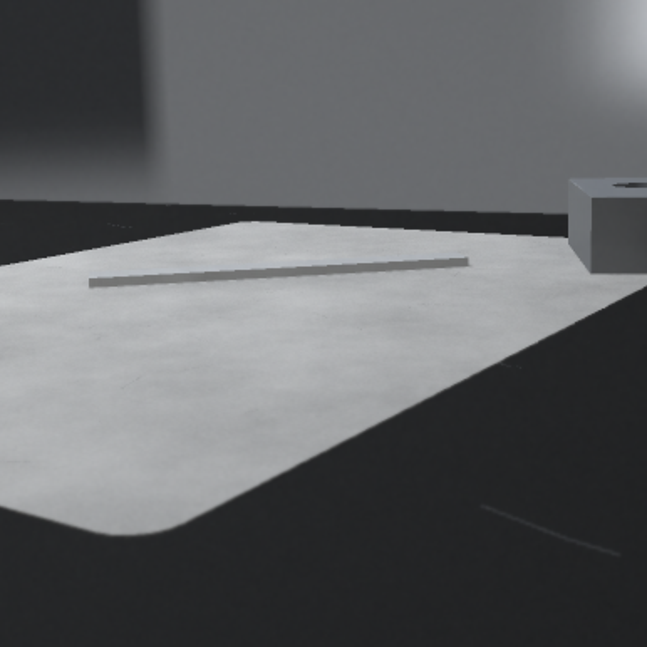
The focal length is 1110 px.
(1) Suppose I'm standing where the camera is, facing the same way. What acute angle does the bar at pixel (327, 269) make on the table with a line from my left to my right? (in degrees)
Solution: 11
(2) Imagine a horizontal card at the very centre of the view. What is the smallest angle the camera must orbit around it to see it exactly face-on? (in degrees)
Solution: 78
